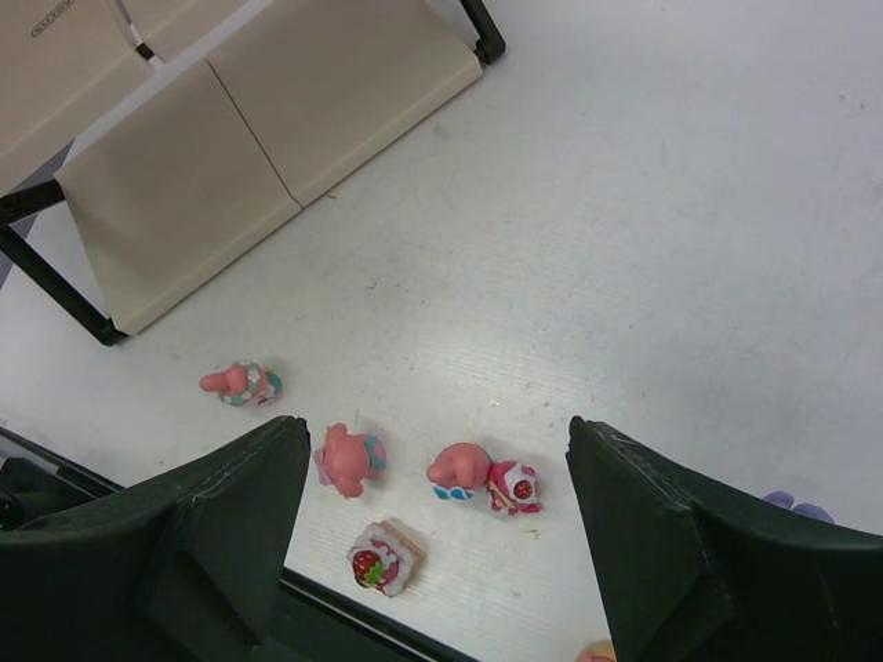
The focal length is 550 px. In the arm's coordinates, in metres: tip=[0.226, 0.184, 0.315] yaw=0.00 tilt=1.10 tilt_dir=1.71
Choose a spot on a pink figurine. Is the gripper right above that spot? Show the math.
Pink figurine: pixel (348, 458)
Going straight down, the gripper lands at: (530, 431)
Gap right in the image ≈ -0.138 m
Gap up in the image ≈ -0.022 m
Image right, in the arm's axes = (cos(yaw), sin(yaw)) = (cos(0.00), sin(0.00)) = (1.000, 0.000)
Image up, in the arm's axes = (-sin(yaw), cos(yaw)) = (0.000, 1.000)
Move = gap right * image right + gap up * image up = -0.138 * (1.000, 0.000) + (-0.022) * (0.000, 1.000) = (-0.138, -0.022) m
Target = tip + move = (0.226, 0.184) + (-0.138, -0.022) = (0.088, 0.162) m
Length of the move = sqrt((-0.138)^2 + (-0.022)^2) = 0.140 m
Lined up (within 0.02 m)? 0.140 >= 0.02, so no
